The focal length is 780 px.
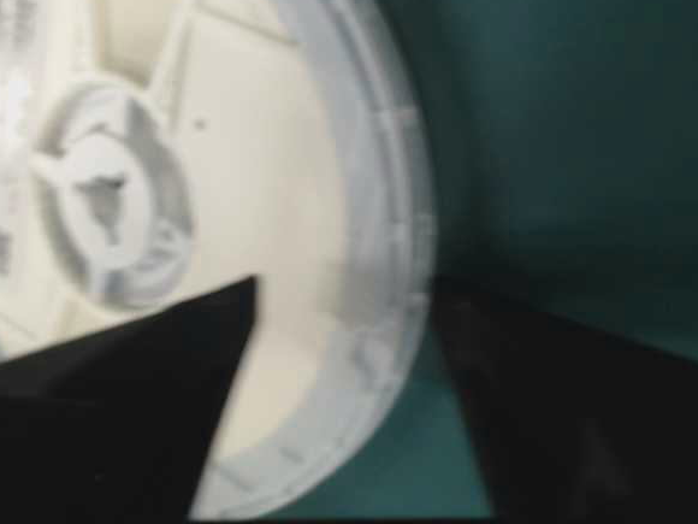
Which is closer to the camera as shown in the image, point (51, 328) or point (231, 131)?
point (231, 131)

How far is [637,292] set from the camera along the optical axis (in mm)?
142

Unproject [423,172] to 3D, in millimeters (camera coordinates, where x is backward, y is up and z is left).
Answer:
(-158, 18, -15)

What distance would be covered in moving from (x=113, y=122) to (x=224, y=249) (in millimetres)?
46

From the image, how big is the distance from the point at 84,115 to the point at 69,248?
0.130 ft

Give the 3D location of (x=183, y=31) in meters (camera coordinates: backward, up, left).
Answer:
(-0.182, 0.053, 0.038)

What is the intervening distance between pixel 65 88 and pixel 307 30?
0.080 metres

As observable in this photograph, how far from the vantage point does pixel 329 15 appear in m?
0.158

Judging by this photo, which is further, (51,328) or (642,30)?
(51,328)

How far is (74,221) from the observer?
8.58 inches

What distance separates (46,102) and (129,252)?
0.047 meters

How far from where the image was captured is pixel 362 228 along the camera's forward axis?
168mm

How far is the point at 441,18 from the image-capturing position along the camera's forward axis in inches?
5.88

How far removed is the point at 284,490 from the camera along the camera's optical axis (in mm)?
197

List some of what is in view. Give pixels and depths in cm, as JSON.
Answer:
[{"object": "reel", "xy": [379, 242], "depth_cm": 16.6}]

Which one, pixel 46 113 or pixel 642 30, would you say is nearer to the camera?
pixel 642 30

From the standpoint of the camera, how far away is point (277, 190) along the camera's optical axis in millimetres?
178

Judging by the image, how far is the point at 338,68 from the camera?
0.528ft
